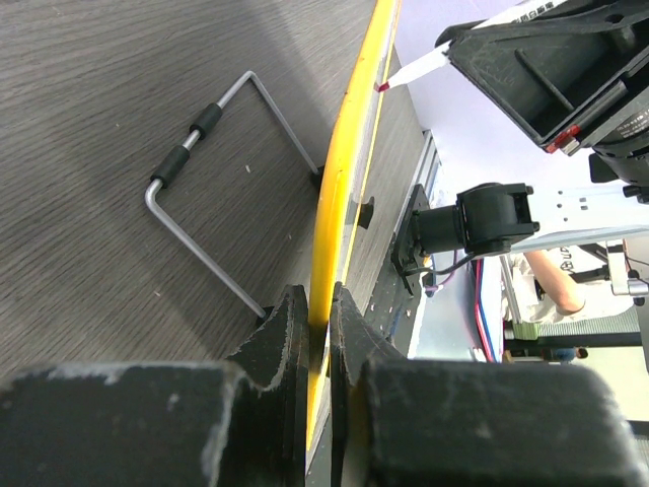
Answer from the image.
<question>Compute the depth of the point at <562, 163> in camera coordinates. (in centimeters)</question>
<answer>76.4</answer>
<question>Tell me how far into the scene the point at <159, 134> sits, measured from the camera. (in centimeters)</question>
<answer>21.6</answer>
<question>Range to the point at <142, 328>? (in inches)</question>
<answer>7.4</answer>
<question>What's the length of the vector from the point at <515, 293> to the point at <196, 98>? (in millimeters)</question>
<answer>1473</answer>
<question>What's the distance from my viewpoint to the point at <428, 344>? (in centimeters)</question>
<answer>55.2</answer>
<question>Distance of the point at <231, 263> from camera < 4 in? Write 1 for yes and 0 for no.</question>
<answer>0</answer>
